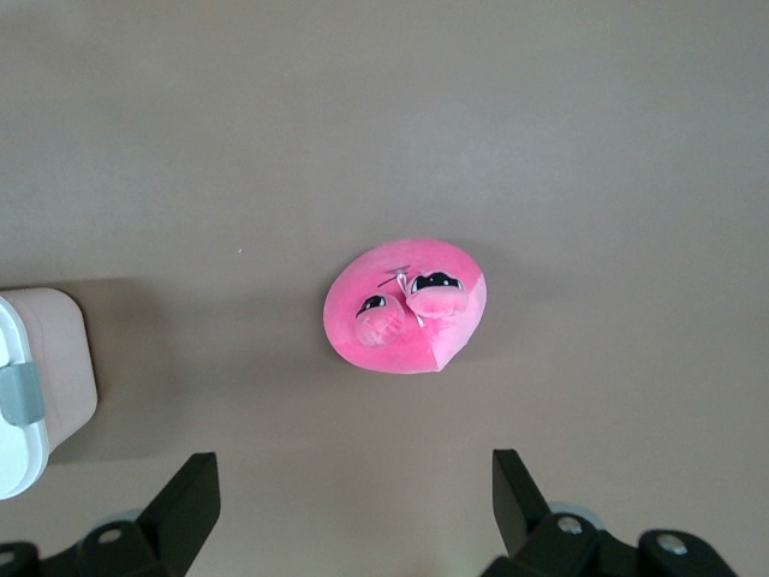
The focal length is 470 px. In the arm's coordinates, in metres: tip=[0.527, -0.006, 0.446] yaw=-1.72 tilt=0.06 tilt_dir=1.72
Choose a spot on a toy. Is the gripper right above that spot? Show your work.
Toy: pixel (407, 307)
Going straight down, the gripper lands at: (387, 319)
Gap right in the image ≈ 0.017 m
Gap up in the image ≈ 0.006 m
Image right, in the arm's axes = (cos(yaw), sin(yaw)) = (cos(-1.72), sin(-1.72)) = (-0.149, -0.989)
Image up, in the arm's axes = (-sin(yaw), cos(yaw)) = (0.989, -0.149)
Move = gap right × image right + gap up × image up = 0.017 × (-0.149, -0.989) + 0.006 × (0.989, -0.149) = (0.003, -0.018) m
Target = tip + move = (0.527, -0.006) + (0.003, -0.018) = (0.530, -0.024) m
Length of the move = √(0.003² + (-0.018)²) = 0.018 m
Lined up (within 0.02 m)? 0.018 < 0.02, so yes
